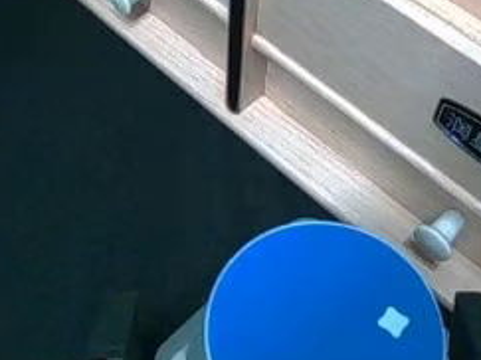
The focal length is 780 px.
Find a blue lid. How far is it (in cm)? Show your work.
Pixel: (319, 355)
Edges: (206, 339), (444, 339)
Span in pixels = 444 − 206 = 238 px
Physical span ≈ 5.2 cm
Distance from the camera = focal length × physical span / span in pixels = 780 × 5.2 / 238 = 17.0 cm
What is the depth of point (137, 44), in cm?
29.0
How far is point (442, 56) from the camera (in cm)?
18.7
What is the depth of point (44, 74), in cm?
28.2
